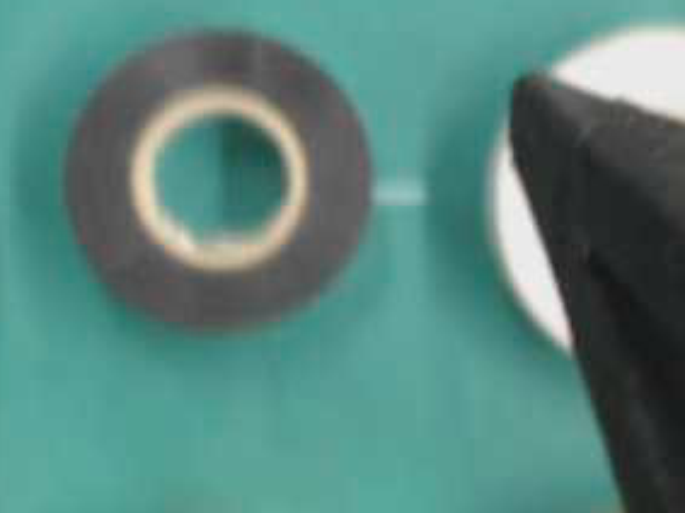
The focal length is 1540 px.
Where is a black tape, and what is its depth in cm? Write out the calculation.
Pixel: (158, 281)
Edges: (66, 180), (369, 180)
Size in the image = 369 − 66 = 303 px
Real size ≈ 6.6 cm
Depth = focal length × real size / size in the image = 1540 × 6.6 / 303 = 33.5 cm
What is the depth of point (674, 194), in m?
0.110
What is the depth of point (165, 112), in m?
0.340
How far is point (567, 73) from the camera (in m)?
0.341
